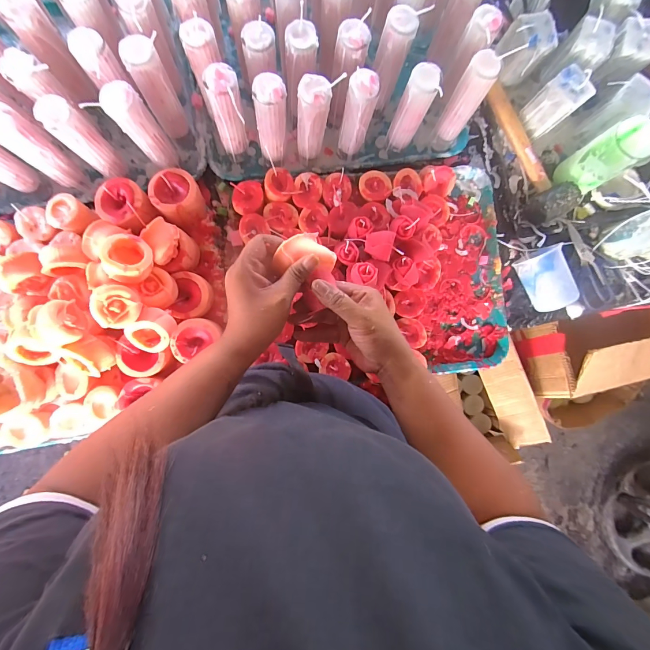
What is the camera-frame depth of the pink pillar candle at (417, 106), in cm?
49.5
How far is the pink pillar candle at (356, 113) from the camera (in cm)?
49.9
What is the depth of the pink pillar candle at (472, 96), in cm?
49.6
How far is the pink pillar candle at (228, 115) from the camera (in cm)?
46.7
